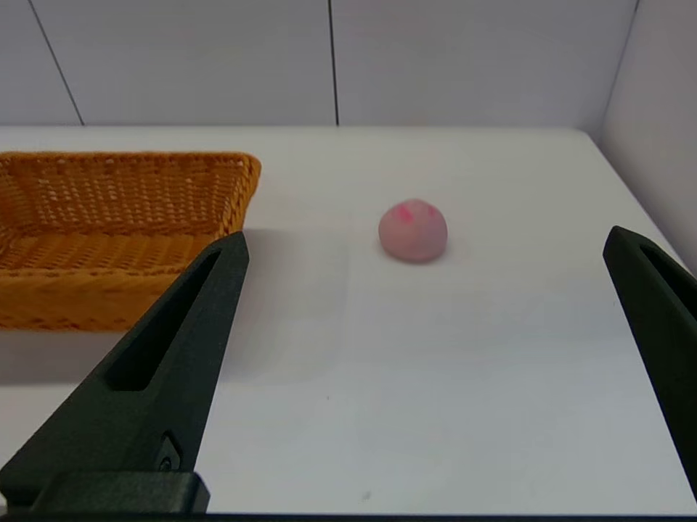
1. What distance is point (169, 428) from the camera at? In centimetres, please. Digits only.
8.1
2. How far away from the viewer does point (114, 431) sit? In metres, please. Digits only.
0.071
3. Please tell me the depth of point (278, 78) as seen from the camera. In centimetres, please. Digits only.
64.7
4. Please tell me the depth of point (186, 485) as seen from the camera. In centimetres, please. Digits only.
6.3
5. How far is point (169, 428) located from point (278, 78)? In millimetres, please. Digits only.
634
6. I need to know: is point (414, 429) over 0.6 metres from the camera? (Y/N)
N
